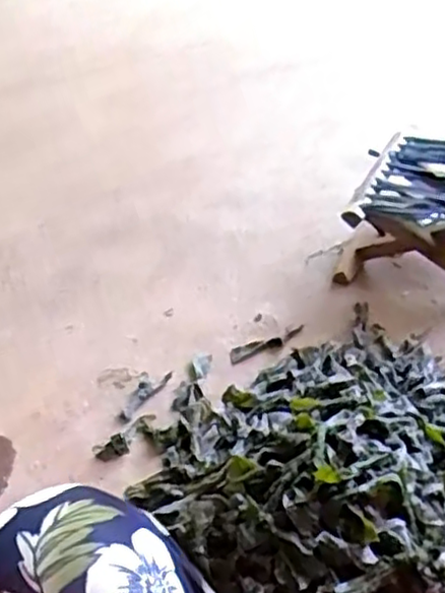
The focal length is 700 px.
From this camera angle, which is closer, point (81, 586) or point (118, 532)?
point (81, 586)

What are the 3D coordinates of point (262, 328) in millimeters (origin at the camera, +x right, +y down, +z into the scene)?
(58, 47, 1016)

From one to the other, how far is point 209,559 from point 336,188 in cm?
81.4

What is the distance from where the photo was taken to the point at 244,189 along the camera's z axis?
1.346m

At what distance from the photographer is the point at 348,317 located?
1.029 metres

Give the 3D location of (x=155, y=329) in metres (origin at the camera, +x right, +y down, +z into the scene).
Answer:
(-0.098, 0.049, 1.039)

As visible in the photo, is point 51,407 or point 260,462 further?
point 51,407

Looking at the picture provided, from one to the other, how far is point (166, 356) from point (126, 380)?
68 millimetres

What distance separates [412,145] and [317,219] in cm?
20.5

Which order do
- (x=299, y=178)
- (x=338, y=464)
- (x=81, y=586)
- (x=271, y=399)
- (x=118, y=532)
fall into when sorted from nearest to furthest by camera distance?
(x=81, y=586)
(x=118, y=532)
(x=338, y=464)
(x=271, y=399)
(x=299, y=178)

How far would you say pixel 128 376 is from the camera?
3.171ft

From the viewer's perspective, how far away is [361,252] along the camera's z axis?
1.117 metres

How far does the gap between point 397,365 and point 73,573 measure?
28.10 inches

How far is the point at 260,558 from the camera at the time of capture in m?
0.663

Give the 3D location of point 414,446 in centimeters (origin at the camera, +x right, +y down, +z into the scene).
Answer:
(20.5, 16.0, 73.9)

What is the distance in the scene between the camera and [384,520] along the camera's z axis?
650 millimetres

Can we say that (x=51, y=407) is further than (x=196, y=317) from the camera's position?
No

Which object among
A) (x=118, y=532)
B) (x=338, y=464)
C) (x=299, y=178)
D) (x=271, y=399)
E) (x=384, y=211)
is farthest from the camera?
(x=299, y=178)

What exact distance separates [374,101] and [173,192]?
59.5 cm

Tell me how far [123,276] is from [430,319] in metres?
0.464

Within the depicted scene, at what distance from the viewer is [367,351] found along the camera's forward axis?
3.113ft

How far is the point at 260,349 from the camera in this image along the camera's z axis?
0.985 metres

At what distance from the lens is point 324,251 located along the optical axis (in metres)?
1.164
